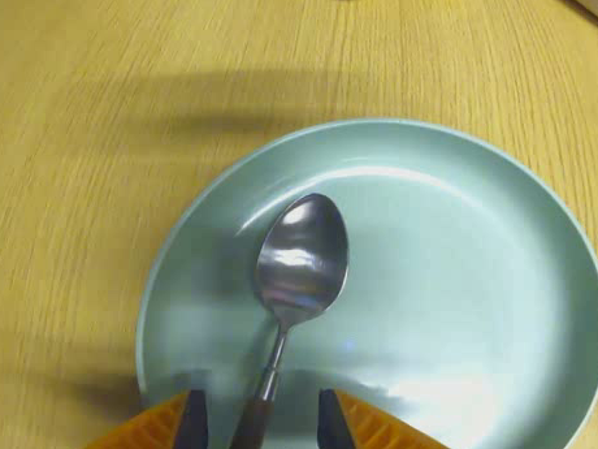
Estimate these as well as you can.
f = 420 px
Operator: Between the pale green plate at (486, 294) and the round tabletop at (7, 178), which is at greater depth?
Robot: The more distant is the round tabletop.
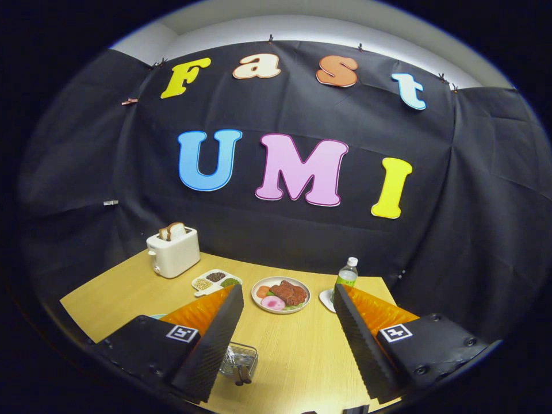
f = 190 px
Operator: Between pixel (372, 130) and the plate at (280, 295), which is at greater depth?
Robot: The more distant is pixel (372, 130).
